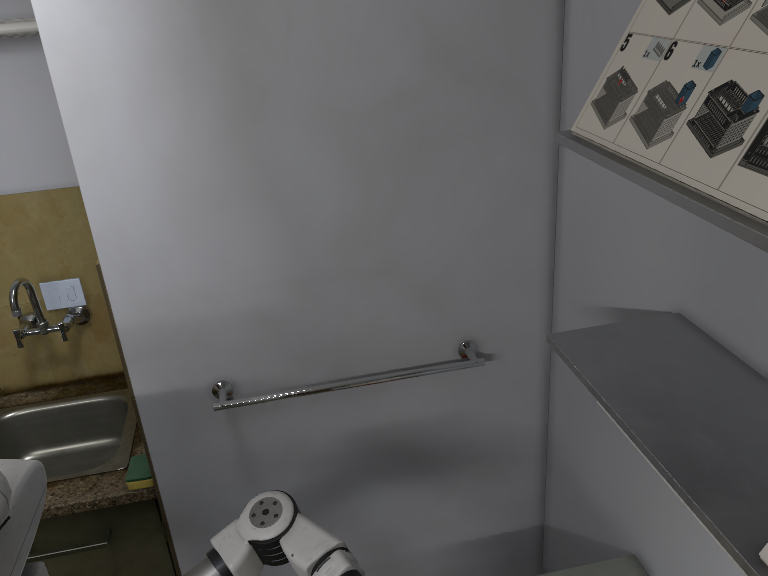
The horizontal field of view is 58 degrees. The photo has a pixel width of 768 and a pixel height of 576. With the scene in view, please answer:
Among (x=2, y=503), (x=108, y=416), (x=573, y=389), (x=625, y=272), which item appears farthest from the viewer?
(x=108, y=416)

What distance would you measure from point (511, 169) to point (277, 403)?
74.4 cm

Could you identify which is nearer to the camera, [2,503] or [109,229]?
[2,503]

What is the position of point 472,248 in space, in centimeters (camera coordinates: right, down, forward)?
(19.7, -8.8, 154.5)

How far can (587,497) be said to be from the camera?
161.5 cm

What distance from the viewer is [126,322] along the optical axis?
4.771 ft

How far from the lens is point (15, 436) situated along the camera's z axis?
80.70 inches

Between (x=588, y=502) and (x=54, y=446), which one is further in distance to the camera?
(x=54, y=446)

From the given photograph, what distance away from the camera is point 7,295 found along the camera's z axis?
2.01 m

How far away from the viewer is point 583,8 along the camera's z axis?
1299 millimetres

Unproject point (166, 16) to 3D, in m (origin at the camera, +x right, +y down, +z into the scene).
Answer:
(-0.386, -0.482, 1.236)

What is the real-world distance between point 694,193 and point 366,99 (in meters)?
0.81

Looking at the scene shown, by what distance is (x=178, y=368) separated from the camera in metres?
1.52

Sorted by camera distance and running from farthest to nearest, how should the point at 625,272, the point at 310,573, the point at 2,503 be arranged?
1. the point at 625,272
2. the point at 310,573
3. the point at 2,503

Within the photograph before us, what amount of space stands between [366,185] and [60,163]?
978 millimetres

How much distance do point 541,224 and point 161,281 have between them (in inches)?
32.65

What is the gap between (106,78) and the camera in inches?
49.51

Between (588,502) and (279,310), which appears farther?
(588,502)

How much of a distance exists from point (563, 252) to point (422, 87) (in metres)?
0.48

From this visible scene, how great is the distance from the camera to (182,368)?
4.997 feet

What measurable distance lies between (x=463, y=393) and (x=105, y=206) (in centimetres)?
91.5

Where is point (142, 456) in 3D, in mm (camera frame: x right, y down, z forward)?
(-609, 425, 1754)

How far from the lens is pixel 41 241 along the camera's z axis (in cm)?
197.1
